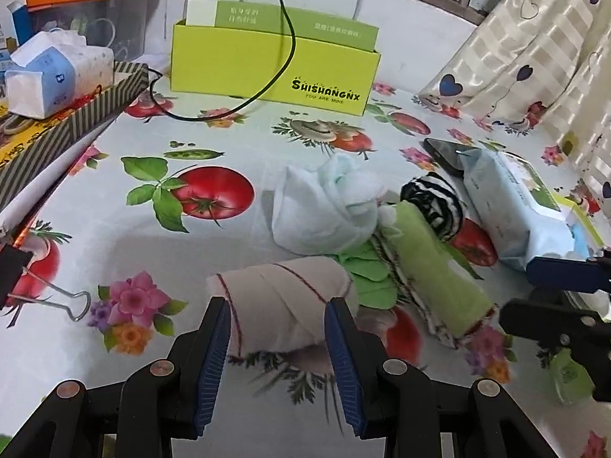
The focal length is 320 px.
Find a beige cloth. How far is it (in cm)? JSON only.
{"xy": [277, 302], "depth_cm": 14.6}
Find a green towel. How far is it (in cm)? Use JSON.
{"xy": [454, 297], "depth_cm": 17.1}
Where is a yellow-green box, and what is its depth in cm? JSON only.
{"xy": [214, 60], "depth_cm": 36.5}
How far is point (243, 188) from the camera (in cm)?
26.6
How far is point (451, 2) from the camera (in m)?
0.42
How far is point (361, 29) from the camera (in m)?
0.34
